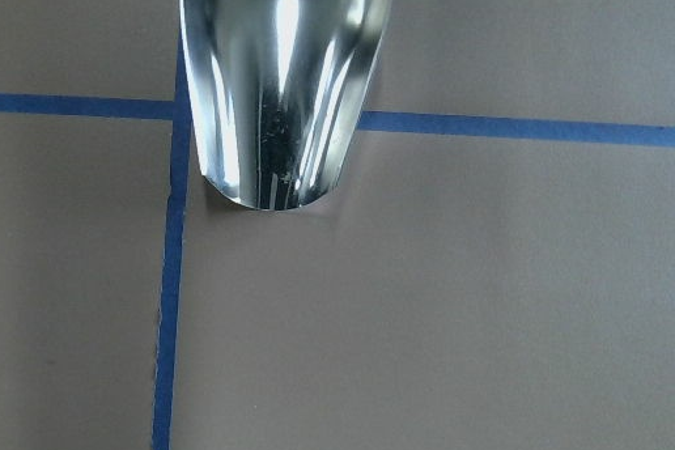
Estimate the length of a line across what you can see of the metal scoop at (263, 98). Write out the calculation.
Physical size: about 8.4 cm
Edges: (191, 98), (363, 98)
Size in the image = 363 - 191 = 172 px
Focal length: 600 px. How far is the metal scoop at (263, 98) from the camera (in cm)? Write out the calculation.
Depth = focal length * physical size / size in the image = 600 * 8.4 / 172 = 29.3 cm
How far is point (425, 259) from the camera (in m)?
0.32
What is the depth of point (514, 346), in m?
0.32
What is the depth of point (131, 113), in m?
0.32
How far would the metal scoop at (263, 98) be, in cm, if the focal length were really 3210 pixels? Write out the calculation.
Depth = focal length * physical size / size in the image = 3210 * 8.4 / 172 = 156.8 cm
